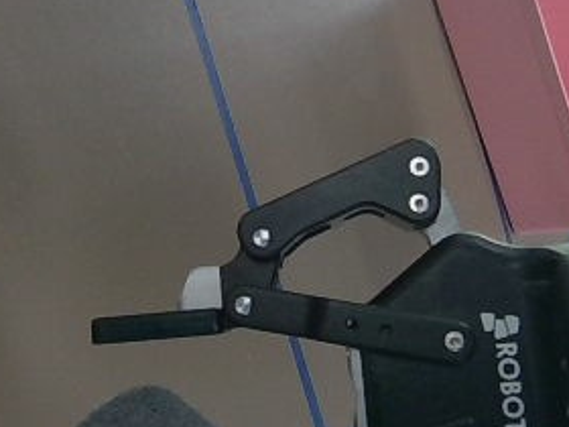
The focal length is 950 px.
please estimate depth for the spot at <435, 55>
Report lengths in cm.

It's 95.0 centimetres away.

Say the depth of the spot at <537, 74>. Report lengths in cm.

Roughly 92.8 centimetres.

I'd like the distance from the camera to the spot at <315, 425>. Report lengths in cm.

About 69.7 centimetres from the camera.

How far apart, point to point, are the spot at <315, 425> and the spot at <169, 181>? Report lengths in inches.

It's about 8.6 inches.

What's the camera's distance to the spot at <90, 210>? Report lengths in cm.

55.9 centimetres or so.

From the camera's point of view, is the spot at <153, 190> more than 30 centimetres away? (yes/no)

Yes.

